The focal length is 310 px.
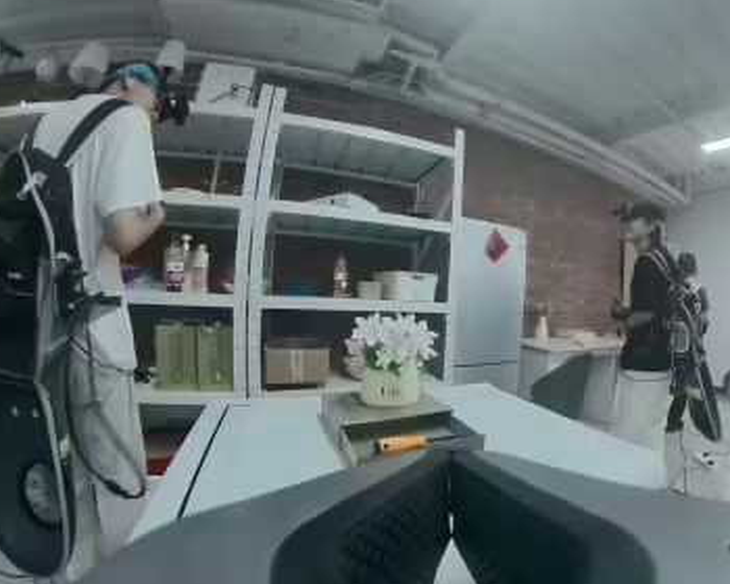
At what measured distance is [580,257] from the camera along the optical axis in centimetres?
263.9

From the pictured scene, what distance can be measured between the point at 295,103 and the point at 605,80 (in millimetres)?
2384

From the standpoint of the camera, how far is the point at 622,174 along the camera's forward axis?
8.048 feet

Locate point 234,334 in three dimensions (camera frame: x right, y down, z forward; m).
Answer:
(-0.562, 0.179, 1.349)

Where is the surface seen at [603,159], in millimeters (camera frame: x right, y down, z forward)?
(2203, -1311, 2316)

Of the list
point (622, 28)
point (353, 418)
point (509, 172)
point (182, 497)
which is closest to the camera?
point (182, 497)

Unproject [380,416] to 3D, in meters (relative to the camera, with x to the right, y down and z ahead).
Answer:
(0.024, 0.239, 0.584)

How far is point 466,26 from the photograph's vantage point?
1.56 meters

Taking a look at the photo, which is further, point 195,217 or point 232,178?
point 232,178

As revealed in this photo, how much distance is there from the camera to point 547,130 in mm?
2168

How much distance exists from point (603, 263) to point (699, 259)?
5.641 ft

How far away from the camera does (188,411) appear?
5.276 ft

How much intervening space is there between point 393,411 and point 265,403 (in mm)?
351

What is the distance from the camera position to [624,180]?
2.65 metres

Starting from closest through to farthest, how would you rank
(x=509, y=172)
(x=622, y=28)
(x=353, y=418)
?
(x=353, y=418)
(x=622, y=28)
(x=509, y=172)

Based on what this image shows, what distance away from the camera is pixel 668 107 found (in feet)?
5.45

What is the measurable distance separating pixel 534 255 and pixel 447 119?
1.39 m

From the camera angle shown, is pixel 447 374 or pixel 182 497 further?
pixel 447 374

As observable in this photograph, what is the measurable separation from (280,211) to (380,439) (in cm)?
112.5

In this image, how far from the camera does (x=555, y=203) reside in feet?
8.38

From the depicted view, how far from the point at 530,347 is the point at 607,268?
1.71m

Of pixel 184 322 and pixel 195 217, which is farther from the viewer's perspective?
pixel 195 217

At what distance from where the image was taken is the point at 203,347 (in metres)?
1.35
